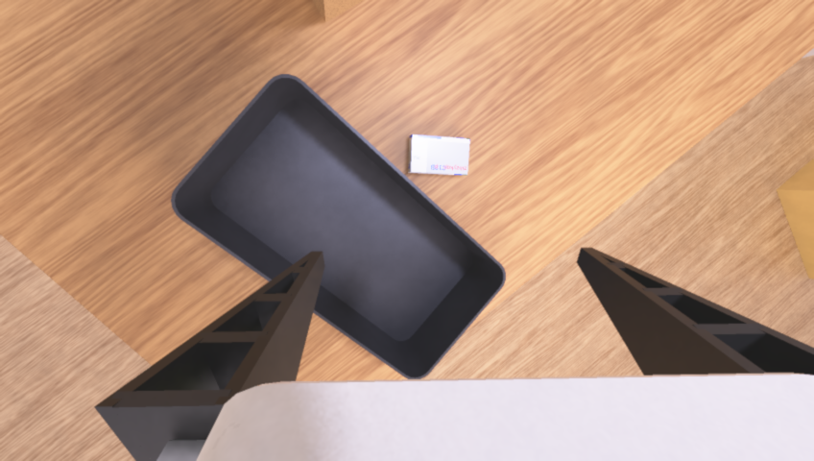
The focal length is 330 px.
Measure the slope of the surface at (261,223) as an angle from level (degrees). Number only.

0

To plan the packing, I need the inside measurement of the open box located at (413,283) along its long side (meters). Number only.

0.238

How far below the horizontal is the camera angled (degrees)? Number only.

75

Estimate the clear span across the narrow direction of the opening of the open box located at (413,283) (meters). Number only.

0.123

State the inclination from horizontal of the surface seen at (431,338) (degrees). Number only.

90

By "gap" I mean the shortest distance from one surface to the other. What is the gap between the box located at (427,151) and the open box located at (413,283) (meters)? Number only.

0.013

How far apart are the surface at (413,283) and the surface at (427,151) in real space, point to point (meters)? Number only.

0.134

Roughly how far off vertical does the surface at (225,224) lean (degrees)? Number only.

0

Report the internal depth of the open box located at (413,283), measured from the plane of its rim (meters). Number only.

0.065

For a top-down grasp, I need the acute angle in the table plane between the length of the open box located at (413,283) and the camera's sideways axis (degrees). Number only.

42

